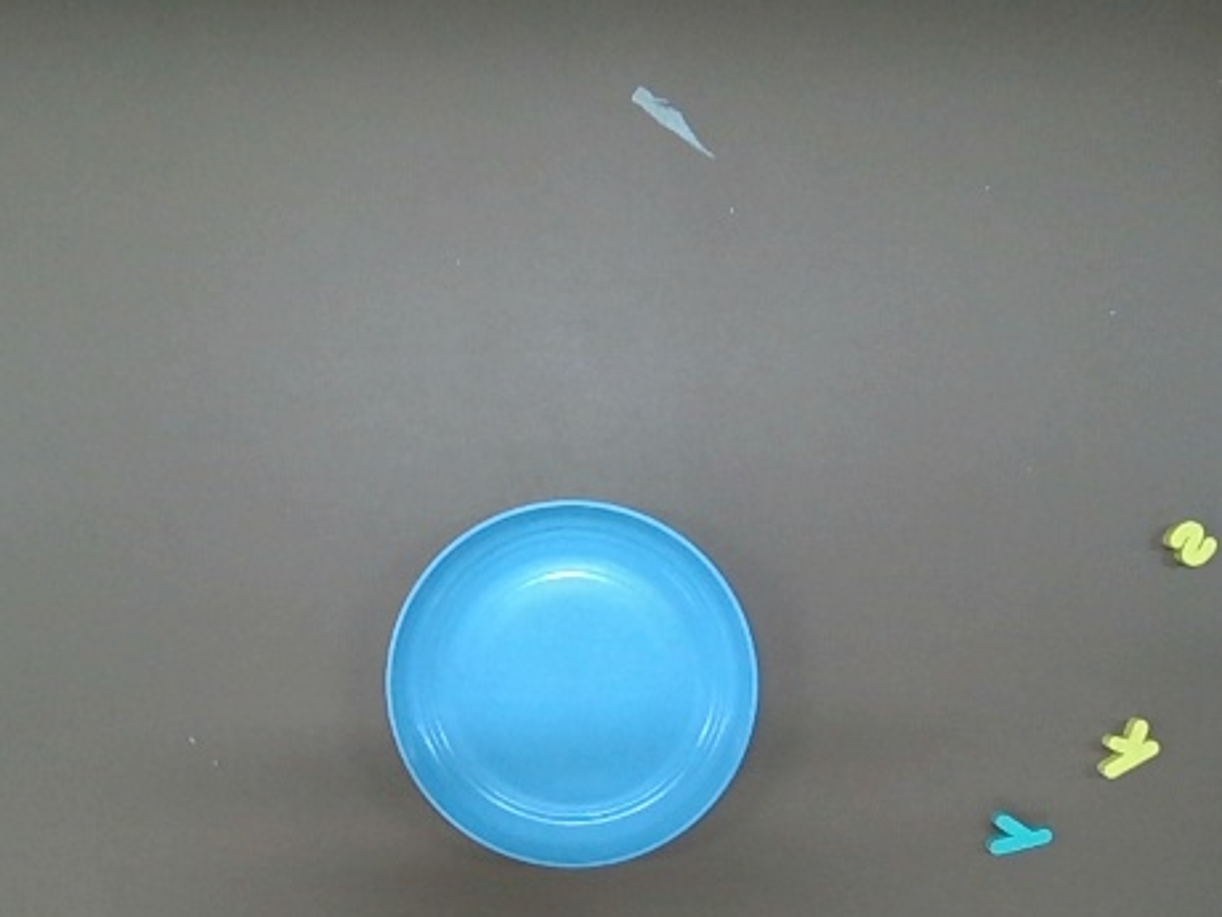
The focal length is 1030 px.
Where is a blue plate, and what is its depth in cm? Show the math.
Position in the image: (575, 673)
Edges: (389, 683), (755, 683)
Span in pixels = 755 − 389 = 366 px
Actual span ≈ 19.5 cm
Depth = focal length × actual span ÷ span in pixels = 1030 × 19.5 ÷ 366 = 54.9 cm
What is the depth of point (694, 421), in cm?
56.1
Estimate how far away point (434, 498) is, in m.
0.57
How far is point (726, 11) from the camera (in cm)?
54.4
